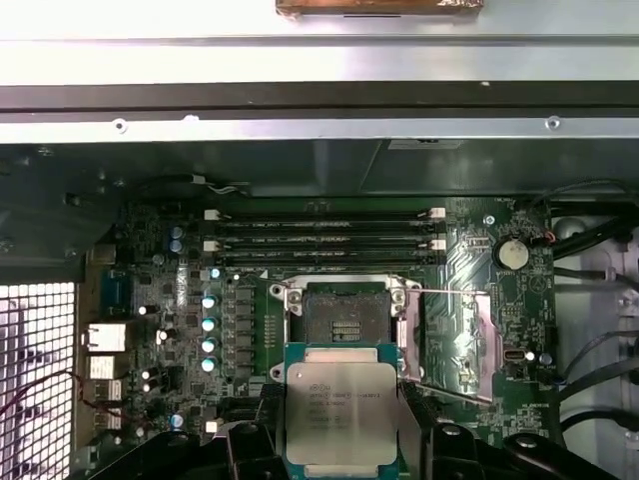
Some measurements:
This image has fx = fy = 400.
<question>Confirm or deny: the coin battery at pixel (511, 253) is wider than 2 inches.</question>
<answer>No</answer>
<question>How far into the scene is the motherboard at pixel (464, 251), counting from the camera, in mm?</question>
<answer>271 millimeters</answer>
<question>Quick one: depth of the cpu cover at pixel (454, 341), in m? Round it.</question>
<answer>0.27 meters</answer>
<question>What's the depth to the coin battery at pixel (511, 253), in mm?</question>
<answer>265 millimeters</answer>
